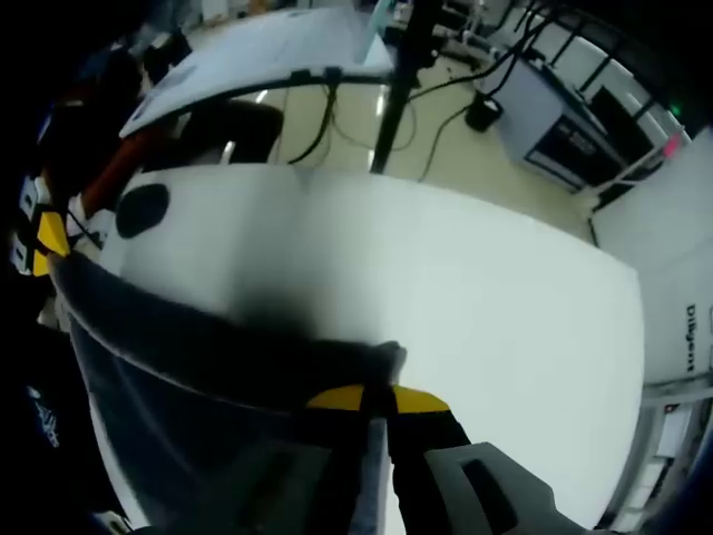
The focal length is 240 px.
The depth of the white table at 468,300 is 22.5 centimetres.
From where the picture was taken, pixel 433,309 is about 21.6 centimetres away.
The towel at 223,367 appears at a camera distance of 16.1 centimetres.
